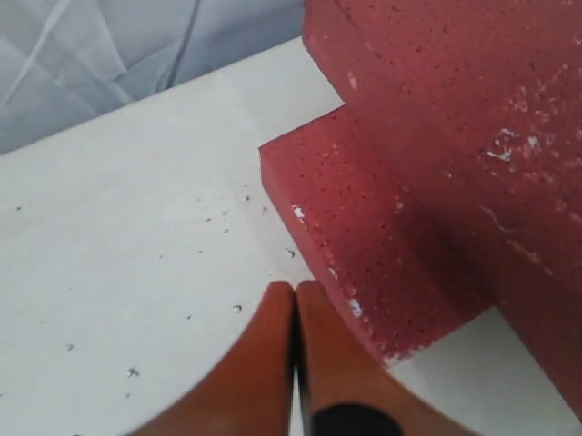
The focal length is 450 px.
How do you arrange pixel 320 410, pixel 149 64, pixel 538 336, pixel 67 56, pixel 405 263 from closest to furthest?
pixel 320 410 < pixel 538 336 < pixel 405 263 < pixel 67 56 < pixel 149 64

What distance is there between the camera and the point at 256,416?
0.06 metres

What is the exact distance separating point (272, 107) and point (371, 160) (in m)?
0.10

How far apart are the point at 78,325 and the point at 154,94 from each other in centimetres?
14.7

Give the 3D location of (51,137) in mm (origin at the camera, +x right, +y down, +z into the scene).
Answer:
(-146, -37, 276)

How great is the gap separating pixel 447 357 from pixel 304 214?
10.8cm

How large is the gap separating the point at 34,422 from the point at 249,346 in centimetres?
19.3

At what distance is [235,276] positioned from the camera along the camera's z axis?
24.6cm

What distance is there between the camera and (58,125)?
0.29 m

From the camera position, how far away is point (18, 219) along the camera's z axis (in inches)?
10.03

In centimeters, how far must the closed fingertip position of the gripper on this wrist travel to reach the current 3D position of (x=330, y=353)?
3.9

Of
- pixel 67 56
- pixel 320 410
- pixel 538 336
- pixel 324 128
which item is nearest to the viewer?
pixel 320 410

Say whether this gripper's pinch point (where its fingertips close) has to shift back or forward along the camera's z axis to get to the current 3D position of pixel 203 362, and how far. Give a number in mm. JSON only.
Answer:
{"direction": "forward", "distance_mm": 109}

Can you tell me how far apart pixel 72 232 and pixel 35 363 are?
0.07 metres

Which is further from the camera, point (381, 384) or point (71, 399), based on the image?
point (71, 399)

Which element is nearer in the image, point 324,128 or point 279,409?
point 279,409

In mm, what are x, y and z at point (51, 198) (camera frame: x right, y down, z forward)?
(-137, 1, 261)

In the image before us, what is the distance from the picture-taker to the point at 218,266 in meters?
0.25

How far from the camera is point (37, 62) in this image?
0.832 feet

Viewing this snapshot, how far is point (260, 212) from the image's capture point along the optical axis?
0.857ft

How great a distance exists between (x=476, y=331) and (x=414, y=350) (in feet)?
0.23

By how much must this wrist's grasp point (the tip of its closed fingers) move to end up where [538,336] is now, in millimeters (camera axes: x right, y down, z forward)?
(93, 21, 53)

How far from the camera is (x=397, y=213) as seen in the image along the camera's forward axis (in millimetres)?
212

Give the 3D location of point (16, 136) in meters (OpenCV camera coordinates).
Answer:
(-0.169, -0.038, 0.281)

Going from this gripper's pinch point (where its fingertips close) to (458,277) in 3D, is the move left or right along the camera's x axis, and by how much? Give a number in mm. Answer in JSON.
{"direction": "right", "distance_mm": 73}

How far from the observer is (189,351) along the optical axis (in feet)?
0.76

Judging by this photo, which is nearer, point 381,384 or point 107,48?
point 381,384
